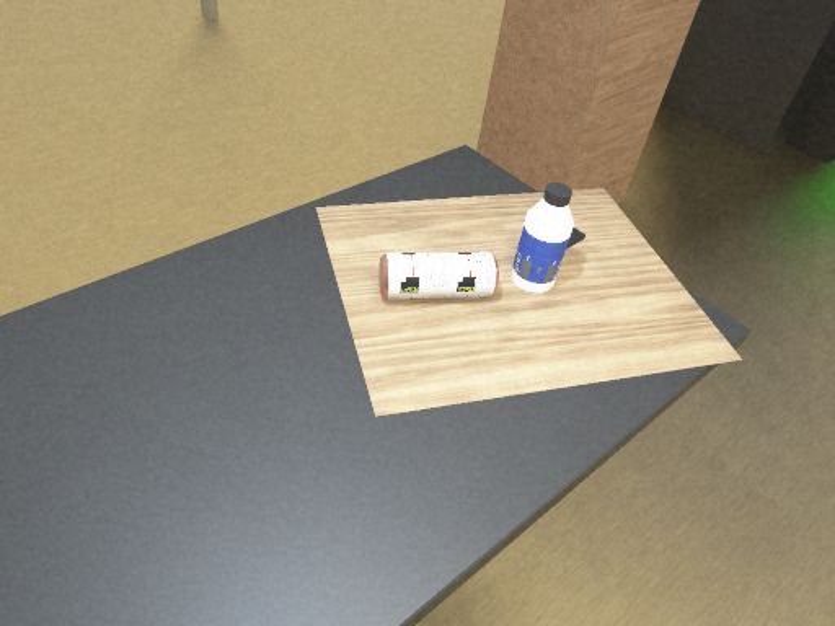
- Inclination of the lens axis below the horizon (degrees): 43
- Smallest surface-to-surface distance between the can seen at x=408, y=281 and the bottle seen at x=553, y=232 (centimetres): 3.5
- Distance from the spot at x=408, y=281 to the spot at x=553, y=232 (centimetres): 17.4
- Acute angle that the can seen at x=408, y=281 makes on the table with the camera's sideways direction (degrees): 9
